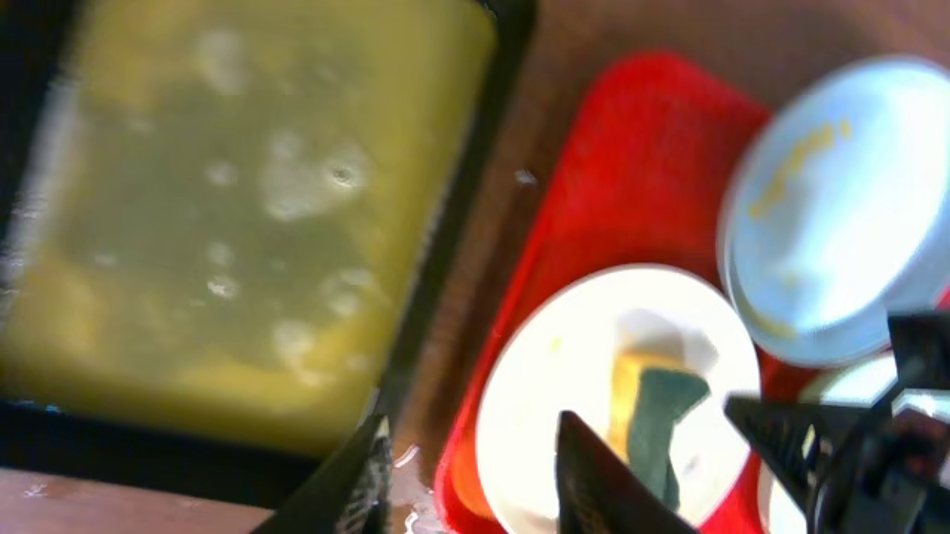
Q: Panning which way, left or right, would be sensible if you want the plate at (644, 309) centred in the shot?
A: Right
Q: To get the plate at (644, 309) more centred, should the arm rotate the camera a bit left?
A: No
